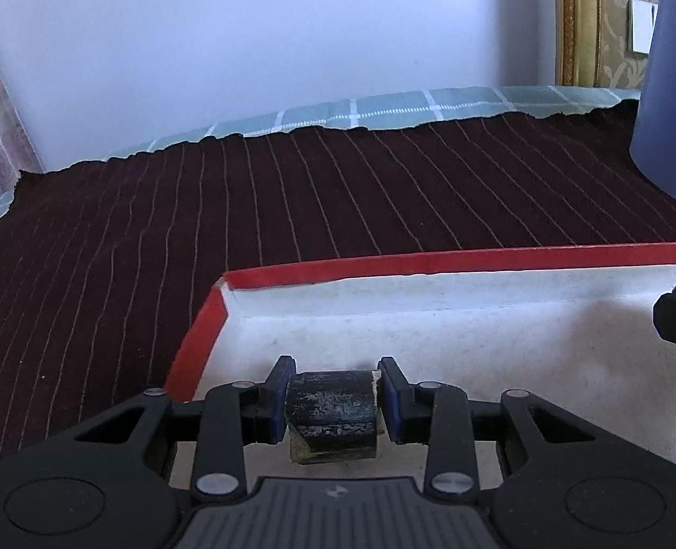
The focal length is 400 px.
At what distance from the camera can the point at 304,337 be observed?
0.20 metres

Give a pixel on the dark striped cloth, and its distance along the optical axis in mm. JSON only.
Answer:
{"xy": [179, 235], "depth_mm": 297}

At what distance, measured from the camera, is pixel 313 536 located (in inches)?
1.91

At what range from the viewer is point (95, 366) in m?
0.21

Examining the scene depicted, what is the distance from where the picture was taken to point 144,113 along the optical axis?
2.445ft

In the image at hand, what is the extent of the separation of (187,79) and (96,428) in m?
0.79

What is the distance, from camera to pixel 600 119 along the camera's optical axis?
0.34 metres

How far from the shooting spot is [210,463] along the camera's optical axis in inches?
2.62

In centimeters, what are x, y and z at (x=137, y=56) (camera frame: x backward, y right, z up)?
(-65.4, -40.7, 44.1)

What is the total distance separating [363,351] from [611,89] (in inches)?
21.26

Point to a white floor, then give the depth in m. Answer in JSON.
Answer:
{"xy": [465, 333], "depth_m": 0.189}

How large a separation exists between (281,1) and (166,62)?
0.870ft

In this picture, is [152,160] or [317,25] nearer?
[152,160]

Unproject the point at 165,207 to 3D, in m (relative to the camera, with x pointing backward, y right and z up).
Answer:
(-0.331, -0.154, 0.059)

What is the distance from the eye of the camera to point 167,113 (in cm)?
74.5

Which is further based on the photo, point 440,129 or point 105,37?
point 105,37

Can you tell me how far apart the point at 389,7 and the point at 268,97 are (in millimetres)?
288

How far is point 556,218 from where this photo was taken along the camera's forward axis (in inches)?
9.66

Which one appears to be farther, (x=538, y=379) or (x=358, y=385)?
(x=538, y=379)
